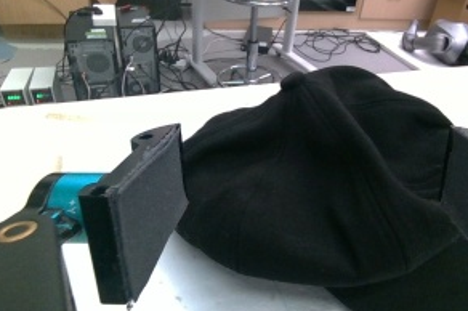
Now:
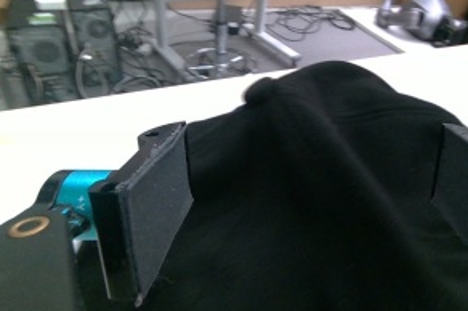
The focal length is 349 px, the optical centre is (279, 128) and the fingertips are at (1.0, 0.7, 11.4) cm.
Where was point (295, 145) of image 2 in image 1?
[312, 133]
